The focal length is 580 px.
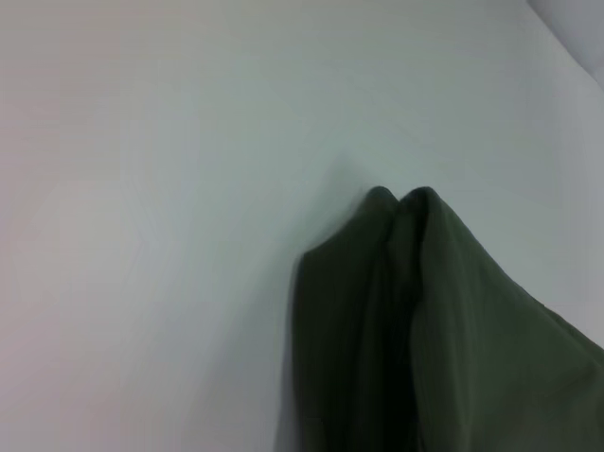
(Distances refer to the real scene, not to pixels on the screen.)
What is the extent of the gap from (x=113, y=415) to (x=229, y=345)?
0.171ft

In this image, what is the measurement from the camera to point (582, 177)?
0.65 meters

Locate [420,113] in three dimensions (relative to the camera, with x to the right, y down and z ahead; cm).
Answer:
(8.8, -8.3, 43.0)

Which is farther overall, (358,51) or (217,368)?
(358,51)

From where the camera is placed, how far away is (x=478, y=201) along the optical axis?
426mm

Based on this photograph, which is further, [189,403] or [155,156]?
[155,156]

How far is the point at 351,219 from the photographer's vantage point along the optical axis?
30.6 centimetres

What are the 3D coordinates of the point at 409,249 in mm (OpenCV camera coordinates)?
(59, 13, 320)

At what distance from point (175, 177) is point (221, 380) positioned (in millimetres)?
83

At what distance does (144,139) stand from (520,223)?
32.9cm

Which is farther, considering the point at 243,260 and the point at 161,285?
the point at 243,260

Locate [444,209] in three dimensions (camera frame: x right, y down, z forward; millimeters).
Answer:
(88, -10, 358)

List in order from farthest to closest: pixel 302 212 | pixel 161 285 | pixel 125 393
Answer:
pixel 302 212 > pixel 161 285 > pixel 125 393

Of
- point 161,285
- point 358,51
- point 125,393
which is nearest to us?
point 125,393

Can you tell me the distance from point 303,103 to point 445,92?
0.20 m

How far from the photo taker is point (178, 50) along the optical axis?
272 millimetres

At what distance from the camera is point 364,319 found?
0.899 feet

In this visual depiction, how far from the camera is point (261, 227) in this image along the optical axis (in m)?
0.26

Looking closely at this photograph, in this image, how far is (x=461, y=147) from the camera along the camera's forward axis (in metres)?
0.45

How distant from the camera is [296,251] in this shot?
0.866ft

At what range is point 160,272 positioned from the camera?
0.680 feet

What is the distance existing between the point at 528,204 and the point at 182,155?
348 millimetres

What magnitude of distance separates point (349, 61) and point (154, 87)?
17.6 cm
